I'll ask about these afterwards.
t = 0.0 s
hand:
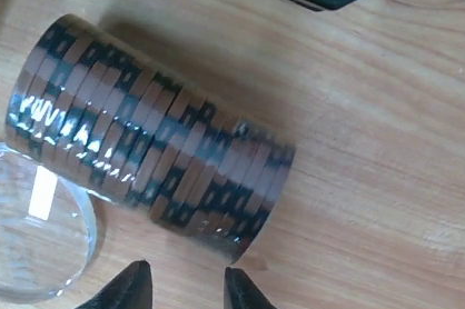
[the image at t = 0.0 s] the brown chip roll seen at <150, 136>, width 3.6 centimetres
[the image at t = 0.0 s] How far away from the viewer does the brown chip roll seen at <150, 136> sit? 11.6 centimetres
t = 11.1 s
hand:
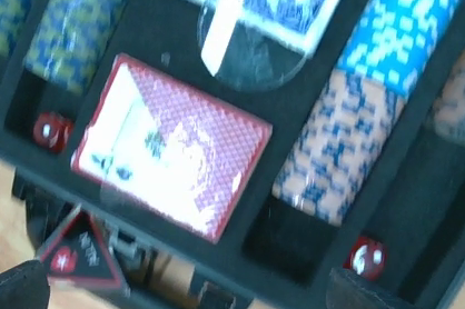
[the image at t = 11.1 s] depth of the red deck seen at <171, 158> 25.1 centimetres
